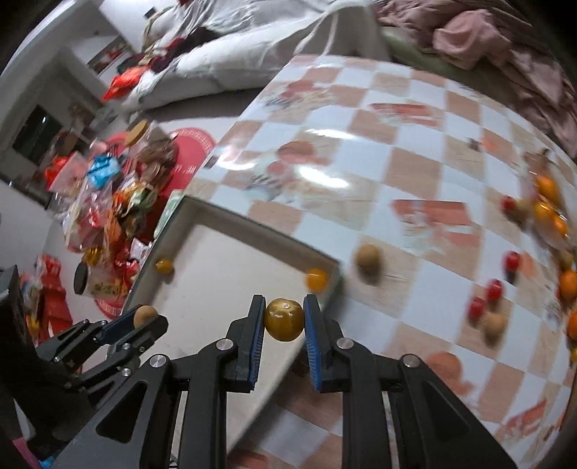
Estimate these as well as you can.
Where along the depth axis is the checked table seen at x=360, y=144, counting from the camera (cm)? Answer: The camera is 24.7 cm from the checked table seen at x=360, y=144.
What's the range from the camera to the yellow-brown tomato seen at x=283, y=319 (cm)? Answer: That's 11.2 cm.
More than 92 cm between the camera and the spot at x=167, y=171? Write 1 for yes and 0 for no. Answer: 0
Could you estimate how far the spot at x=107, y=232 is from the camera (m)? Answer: It's about 0.503 m away.
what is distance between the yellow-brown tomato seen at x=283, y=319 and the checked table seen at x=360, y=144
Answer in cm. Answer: Close to 23.5 cm.
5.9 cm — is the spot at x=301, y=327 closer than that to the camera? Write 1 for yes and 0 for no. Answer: 0
